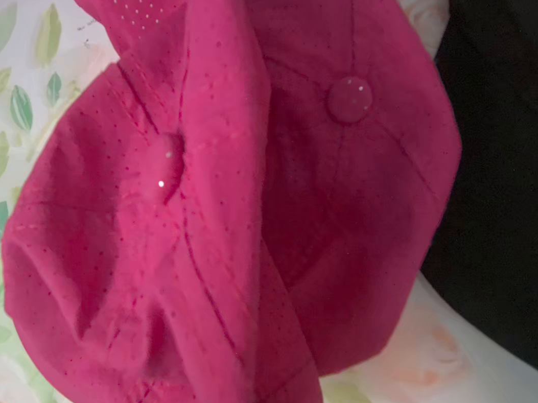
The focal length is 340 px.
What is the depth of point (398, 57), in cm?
13.3
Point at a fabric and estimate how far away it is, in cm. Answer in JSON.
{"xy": [244, 131], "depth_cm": 8.2}
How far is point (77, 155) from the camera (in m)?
0.128
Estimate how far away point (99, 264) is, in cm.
11.9
